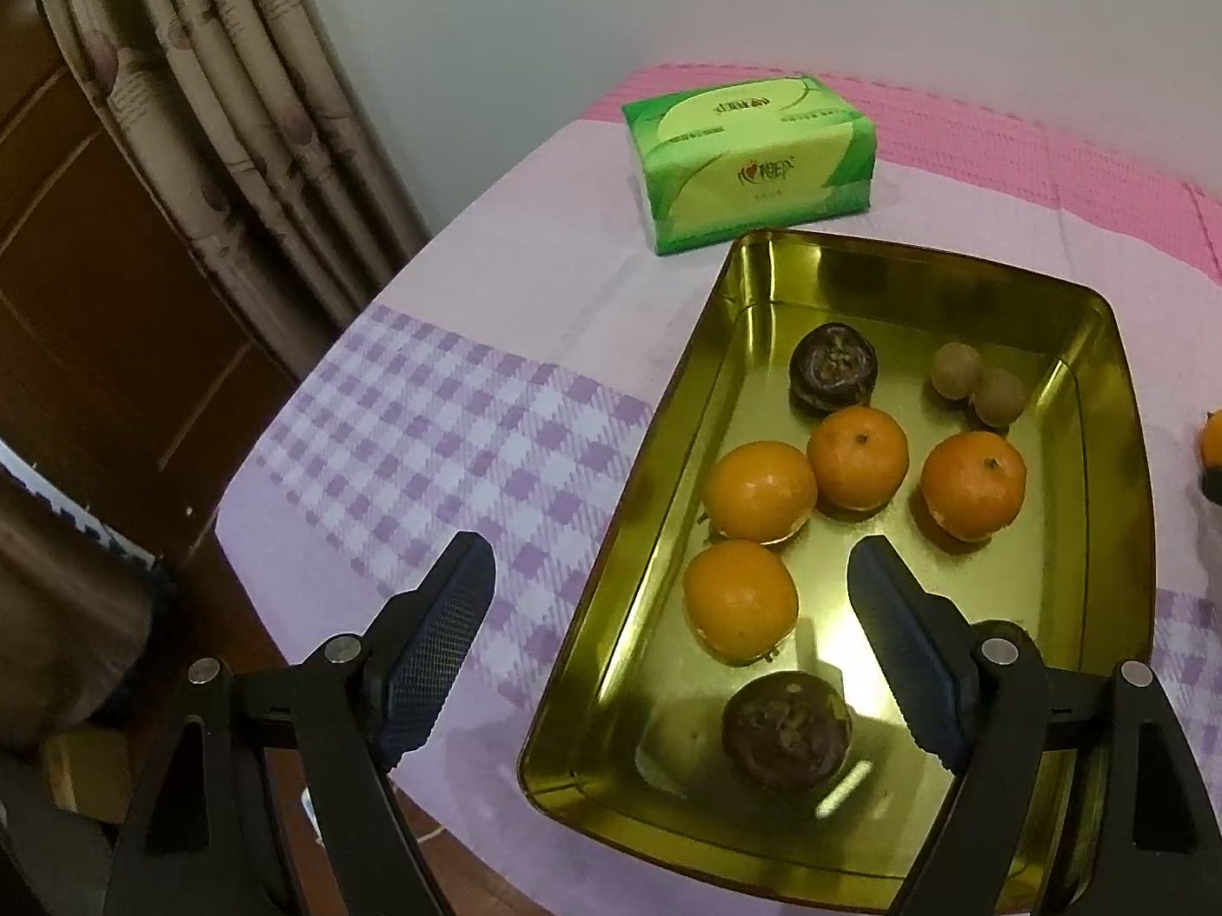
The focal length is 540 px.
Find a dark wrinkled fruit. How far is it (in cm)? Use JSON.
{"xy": [833, 368], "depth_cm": 21.0}
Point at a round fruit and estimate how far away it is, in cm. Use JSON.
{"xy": [741, 593], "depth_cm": 15.4}
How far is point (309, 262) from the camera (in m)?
0.820
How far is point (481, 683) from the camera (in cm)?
17.6
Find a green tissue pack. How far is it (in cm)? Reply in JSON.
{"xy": [732, 161], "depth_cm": 25.8}
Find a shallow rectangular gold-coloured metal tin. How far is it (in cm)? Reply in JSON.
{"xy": [625, 761], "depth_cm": 15.3}
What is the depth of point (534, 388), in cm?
25.5
